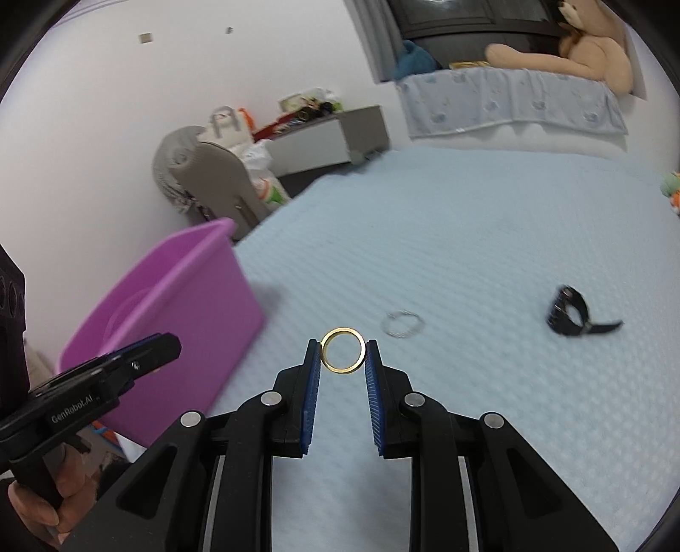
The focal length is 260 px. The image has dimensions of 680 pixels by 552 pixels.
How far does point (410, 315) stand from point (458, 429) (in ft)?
0.993

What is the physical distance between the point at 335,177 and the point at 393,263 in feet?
2.309

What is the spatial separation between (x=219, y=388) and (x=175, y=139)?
4.343 ft

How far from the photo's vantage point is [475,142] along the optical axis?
97.0 cm

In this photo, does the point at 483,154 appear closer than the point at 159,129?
Yes

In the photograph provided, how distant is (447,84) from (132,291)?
4.450 feet

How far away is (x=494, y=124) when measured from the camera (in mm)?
851

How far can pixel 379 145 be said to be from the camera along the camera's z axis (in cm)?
108.2

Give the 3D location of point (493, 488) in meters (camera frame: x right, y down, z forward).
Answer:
(0.036, 0.047, 0.040)

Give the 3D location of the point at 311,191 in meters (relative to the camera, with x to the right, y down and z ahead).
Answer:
(-0.118, -0.375, 0.948)

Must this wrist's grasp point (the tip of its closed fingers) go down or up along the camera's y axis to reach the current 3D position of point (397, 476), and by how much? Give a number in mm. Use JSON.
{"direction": "down", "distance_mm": 146}

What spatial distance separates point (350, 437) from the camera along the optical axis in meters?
0.250

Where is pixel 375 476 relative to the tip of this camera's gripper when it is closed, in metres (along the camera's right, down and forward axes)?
(0.032, 0.149, 0.079)

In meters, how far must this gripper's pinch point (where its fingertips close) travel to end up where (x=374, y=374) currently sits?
0.037

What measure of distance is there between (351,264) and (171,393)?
14.94 inches

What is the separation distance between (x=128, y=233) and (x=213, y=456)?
1493mm

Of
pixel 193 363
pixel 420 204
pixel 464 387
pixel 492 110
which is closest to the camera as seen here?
pixel 464 387

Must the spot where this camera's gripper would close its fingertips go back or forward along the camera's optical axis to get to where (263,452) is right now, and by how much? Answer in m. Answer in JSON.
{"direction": "back", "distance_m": 0.076}

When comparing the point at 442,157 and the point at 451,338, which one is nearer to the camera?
the point at 451,338

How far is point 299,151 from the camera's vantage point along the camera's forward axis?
0.991 m

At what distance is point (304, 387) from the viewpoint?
8.4 centimetres

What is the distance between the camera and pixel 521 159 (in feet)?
2.384

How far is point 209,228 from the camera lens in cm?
37.7

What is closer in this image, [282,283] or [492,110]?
[282,283]

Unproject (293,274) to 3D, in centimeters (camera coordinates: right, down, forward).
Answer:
(-10.0, -3.2, 53.3)

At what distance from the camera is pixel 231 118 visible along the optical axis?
892 millimetres

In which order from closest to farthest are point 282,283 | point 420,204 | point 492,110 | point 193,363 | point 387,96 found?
point 193,363 < point 282,283 < point 420,204 < point 492,110 < point 387,96
